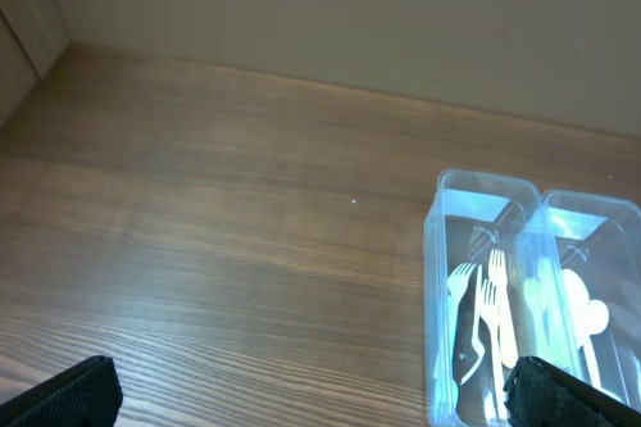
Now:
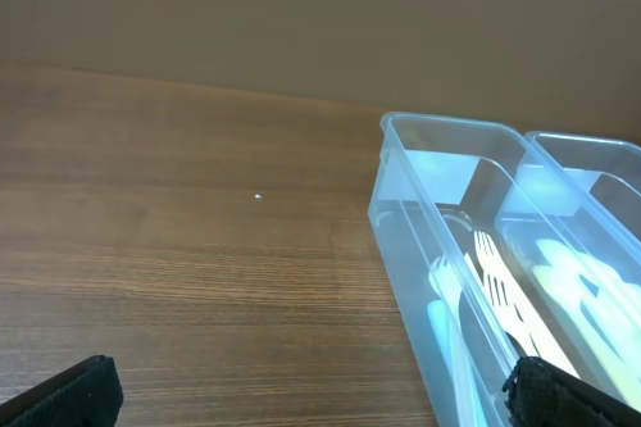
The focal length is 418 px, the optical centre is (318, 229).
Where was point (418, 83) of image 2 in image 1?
[500, 92]
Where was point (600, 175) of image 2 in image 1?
[605, 220]
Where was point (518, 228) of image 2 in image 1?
[525, 250]
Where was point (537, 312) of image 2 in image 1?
[511, 311]
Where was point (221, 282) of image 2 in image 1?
[325, 264]
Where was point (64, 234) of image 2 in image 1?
[243, 221]
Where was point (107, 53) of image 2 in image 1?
[257, 58]
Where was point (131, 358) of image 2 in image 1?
[279, 302]
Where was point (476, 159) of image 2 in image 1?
[507, 200]
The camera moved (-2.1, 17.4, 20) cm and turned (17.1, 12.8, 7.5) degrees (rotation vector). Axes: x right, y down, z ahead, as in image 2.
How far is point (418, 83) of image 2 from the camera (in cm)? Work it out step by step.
In image 1: (500, 92)
Lens distortion: small
Corrected for the turn = (500, 92) rotated by (-17.1, -12.8, -7.5) degrees = (381, 212)
Disparity in y = 212 - 83 = 129 px
Pixels from centre = 212 - 229 = -17 px
Depth = (focal length * move down - pixels from centre * move ahead) / disparity = (418 * 17.4 - (-17) * 20) / 129 = (7273.2 - (-340)) / 129 = 7613.2 / 129 = 59.0 cm
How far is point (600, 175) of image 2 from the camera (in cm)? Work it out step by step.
In image 1: (605, 220)
Lens distortion: small
Corrected for the turn = (605, 220) rotated by (-17.1, -12.8, -7.5) degrees = (494, 313)
Disparity in y = 313 - 175 = 138 px
Pixels from centre = 313 - 229 = 84 px
Depth = (focal length * move down - pixels from centre * move ahead) / disparity = (418 * 17.4 - 84 * 20) / 138 = (7273.2 - 1680) / 138 = 5593.2 / 138 = 40.5 cm
